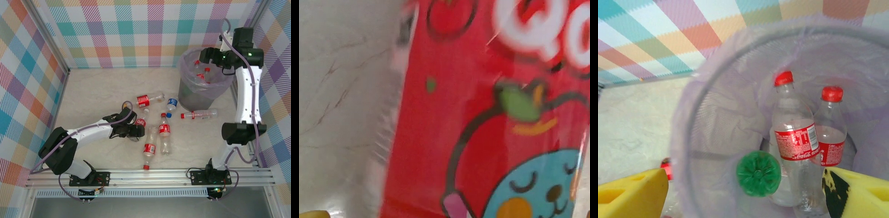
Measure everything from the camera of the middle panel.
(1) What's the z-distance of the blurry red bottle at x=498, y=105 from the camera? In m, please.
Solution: approximately 0.067 m
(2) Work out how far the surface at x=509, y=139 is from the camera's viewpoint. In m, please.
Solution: approximately 0.068 m
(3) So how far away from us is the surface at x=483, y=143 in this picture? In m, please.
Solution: approximately 0.067 m
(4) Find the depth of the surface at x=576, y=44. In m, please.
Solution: approximately 0.072 m
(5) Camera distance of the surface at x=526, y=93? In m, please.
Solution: approximately 0.068 m
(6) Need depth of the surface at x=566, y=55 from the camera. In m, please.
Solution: approximately 0.071 m
